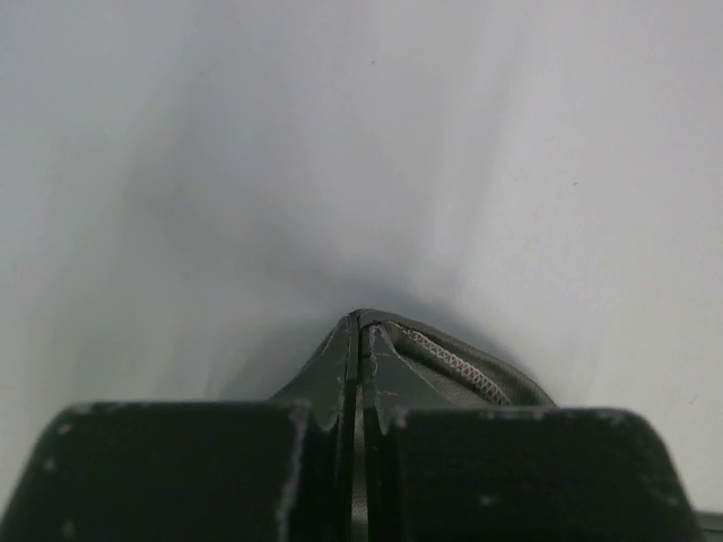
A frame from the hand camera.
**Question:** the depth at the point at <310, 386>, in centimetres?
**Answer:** Approximately 8.8 centimetres.

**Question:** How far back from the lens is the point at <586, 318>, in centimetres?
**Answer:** Approximately 18.0 centimetres.

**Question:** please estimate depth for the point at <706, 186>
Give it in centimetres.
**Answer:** Approximately 18.4 centimetres.

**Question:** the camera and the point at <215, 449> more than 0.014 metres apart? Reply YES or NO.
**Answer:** YES.

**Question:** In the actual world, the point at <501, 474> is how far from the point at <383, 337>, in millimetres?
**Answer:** Approximately 92 millimetres.

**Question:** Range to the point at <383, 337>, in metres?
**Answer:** Approximately 0.124 metres.

